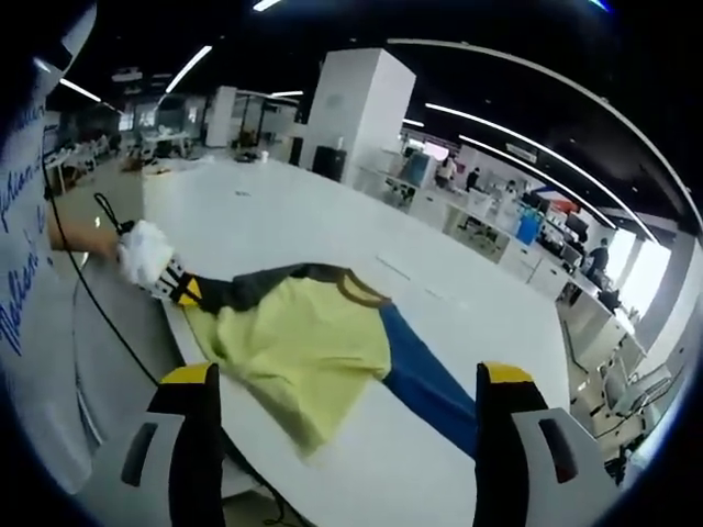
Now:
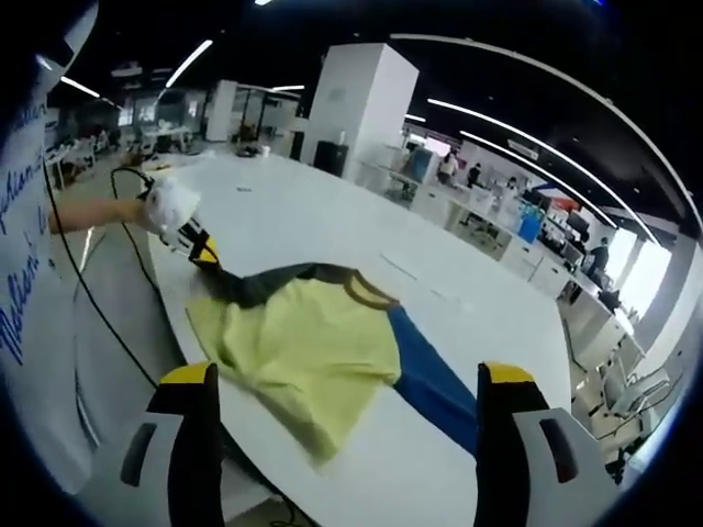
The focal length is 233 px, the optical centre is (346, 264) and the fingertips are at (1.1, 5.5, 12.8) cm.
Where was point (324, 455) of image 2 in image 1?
[311, 446]
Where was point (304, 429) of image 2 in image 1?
[292, 420]
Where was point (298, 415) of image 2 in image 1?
[285, 404]
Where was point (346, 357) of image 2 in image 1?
[337, 351]
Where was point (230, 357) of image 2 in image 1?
[223, 350]
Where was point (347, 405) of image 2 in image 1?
[337, 399]
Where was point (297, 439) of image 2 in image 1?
[284, 430]
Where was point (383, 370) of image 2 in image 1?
[373, 365]
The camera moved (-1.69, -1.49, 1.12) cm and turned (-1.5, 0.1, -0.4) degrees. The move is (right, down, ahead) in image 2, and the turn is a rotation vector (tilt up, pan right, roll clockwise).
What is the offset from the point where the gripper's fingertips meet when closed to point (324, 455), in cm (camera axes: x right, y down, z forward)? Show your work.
In image 1: (311, 446)
Lens distortion: too large to triangulate
Estimated depth ≈ 21.0 cm
Right of the camera ≈ -2.7 cm
Down from the camera ≈ 23.1 cm
From the fingertips = (right, down, depth) - fingertips = (-2.7, 23.1, 21.0) - (1.1, 5.5, 12.8) = (-3.8, 17.6, 8.2) cm
Between the fingers? no
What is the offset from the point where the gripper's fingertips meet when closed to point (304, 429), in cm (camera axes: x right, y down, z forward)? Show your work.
In image 1: (292, 420)
Lens distortion: too large to triangulate
Estimated depth ≈ 22.7 cm
Right of the camera ≈ -5.1 cm
Down from the camera ≈ 20.0 cm
From the fingertips = (right, down, depth) - fingertips = (-5.1, 20.0, 22.7) - (1.1, 5.5, 12.8) = (-6.2, 14.5, 9.9) cm
Between the fingers? no
